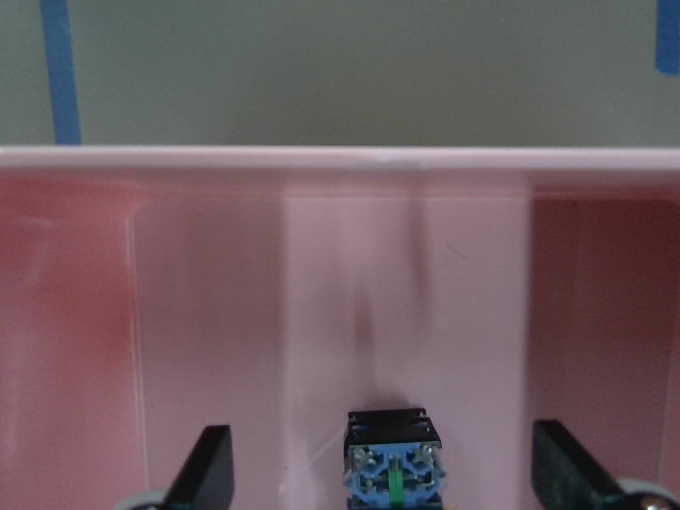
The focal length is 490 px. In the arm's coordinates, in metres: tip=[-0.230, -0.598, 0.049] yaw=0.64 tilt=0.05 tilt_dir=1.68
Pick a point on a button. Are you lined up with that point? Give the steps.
Button: pixel (392, 468)
Going straight down, the gripper lands at: (370, 393)
Error right in the image: about 0.005 m
Error up in the image: about -0.018 m
Image right, in the arm's axes = (cos(yaw), sin(yaw)) = (cos(0.64), sin(0.64)) = (0.802, 0.597)
Image up, in the arm's axes = (-sin(yaw), cos(yaw)) = (-0.597, 0.802)
Move = error right * image right + error up * image up = 0.005 * (0.802, 0.597) + (-0.018) * (-0.597, 0.802) = (0.015, -0.011) m
Goal = tip + move = (-0.230, -0.598) + (0.015, -0.011) = (-0.215, -0.609) m
Distance to move = sqrt(0.015^2 + (-0.011)^2) = 0.019 m
Lined up (within 0.02 m)? 0.019 < 0.02, so yes
